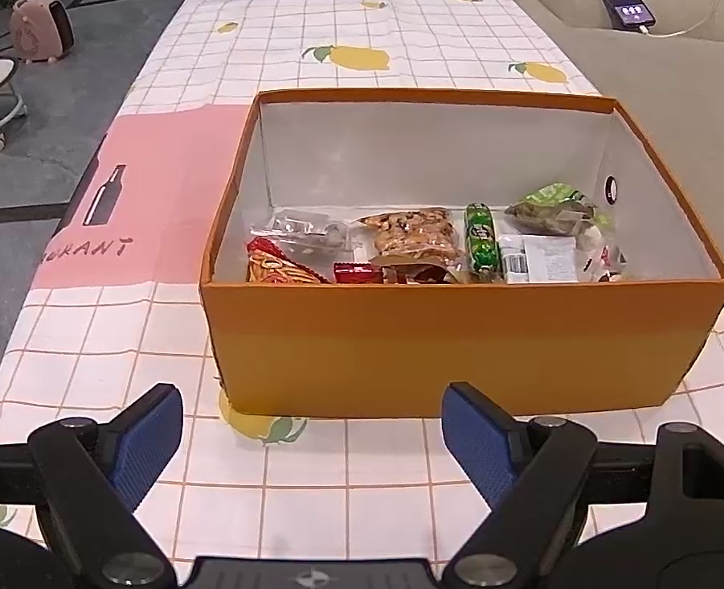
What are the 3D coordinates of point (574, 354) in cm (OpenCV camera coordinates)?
(12.2, 3.5, 32.7)

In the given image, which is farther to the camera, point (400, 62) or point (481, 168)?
point (400, 62)

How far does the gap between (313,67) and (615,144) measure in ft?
1.409

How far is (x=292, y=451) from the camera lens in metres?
0.356

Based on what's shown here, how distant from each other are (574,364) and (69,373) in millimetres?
335

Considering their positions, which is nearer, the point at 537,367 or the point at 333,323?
the point at 333,323

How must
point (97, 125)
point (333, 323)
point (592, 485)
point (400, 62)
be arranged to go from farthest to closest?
point (97, 125) > point (400, 62) > point (333, 323) > point (592, 485)

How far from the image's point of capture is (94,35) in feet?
6.418

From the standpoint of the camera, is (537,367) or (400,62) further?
(400,62)

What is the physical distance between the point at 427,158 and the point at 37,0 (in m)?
1.896

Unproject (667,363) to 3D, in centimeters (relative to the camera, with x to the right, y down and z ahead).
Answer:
(19.0, 4.5, 33.7)

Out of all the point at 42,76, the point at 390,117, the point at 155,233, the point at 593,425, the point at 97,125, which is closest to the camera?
the point at 593,425

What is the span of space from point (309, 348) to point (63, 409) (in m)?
0.186

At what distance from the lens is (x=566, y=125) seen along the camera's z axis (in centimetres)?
45.7

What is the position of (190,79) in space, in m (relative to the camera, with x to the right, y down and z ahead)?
(-0.221, -0.278, 0.720)

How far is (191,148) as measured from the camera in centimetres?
59.5

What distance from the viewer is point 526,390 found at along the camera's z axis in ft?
1.150

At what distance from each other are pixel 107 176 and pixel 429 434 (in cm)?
41.2

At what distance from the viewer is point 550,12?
96.5 centimetres

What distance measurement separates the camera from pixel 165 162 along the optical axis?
579mm

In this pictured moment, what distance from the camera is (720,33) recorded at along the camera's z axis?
3.016 feet

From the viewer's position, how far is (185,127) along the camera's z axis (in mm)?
629

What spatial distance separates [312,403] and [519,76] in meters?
0.549
